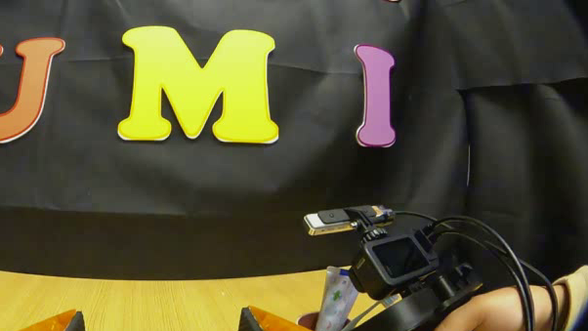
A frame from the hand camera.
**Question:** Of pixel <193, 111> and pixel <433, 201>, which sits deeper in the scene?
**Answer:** Pixel <433, 201>.

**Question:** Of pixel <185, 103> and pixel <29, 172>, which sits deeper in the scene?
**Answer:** Pixel <185, 103>.

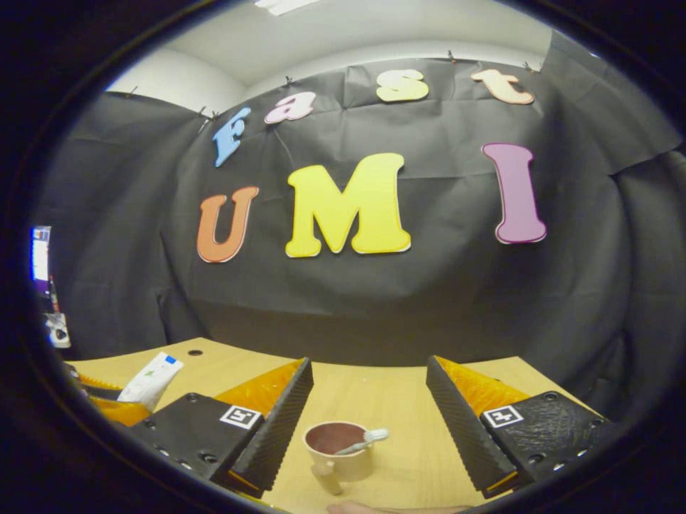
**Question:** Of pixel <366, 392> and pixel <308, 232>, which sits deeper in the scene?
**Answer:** Pixel <308, 232>.

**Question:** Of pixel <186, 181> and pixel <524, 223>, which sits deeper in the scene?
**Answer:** Pixel <186, 181>.

